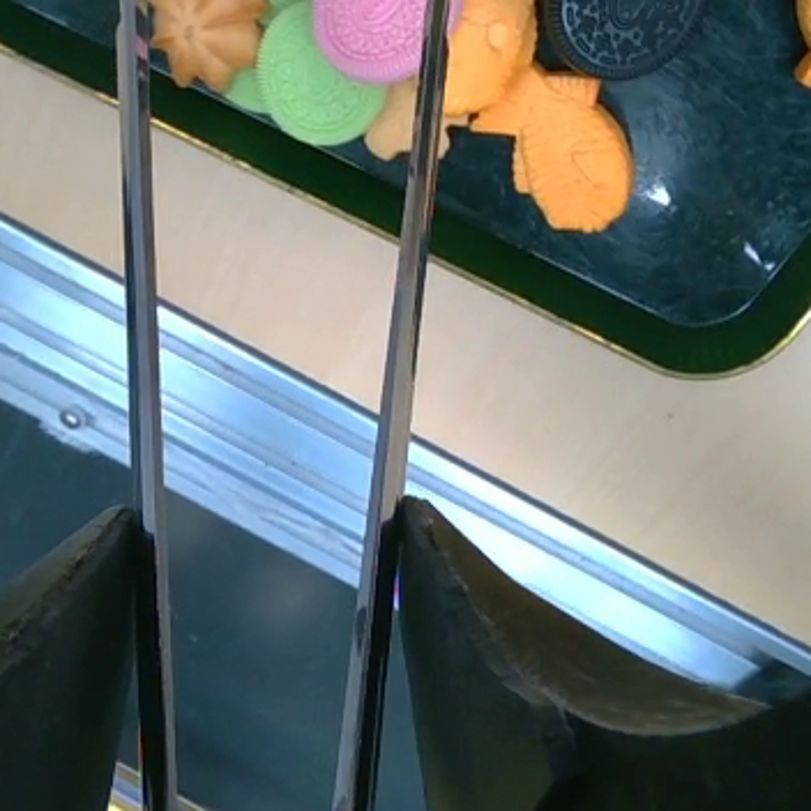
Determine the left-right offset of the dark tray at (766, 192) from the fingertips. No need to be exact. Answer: right: 15 cm
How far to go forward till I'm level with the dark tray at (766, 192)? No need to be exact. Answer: 15 cm
